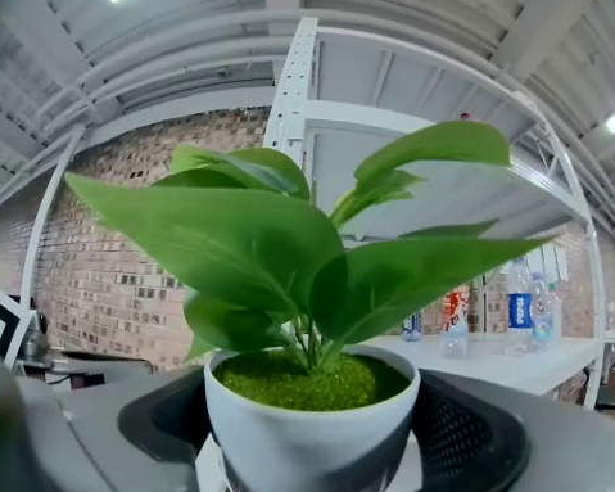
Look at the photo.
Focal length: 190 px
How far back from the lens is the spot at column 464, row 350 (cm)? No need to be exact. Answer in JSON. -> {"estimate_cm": 31}
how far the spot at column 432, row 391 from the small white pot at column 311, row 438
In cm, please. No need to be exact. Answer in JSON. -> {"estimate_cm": 5}
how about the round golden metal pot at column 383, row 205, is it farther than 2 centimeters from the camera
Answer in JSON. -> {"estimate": null}
